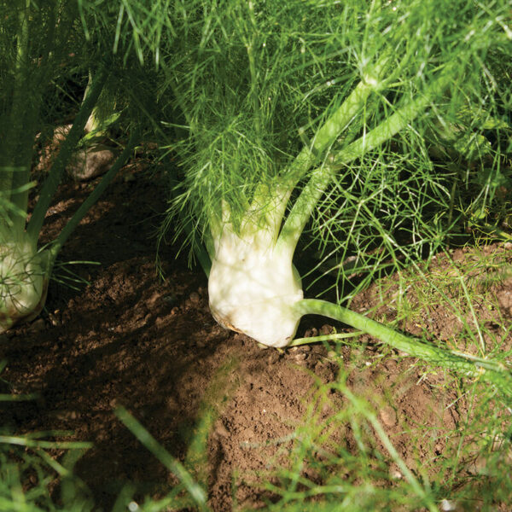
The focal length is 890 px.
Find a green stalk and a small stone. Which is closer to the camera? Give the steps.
Green stalk: pixel (346, 158), depth: about 64.4 cm
Small stone: pixel (91, 162), depth: about 85.6 cm
Depths: 64.4 < 85.6
Closer: green stalk
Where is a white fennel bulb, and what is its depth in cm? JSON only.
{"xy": [254, 287], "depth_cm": 70.2}
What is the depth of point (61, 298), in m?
0.723
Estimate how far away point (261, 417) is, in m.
0.666
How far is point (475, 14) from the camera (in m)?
0.578
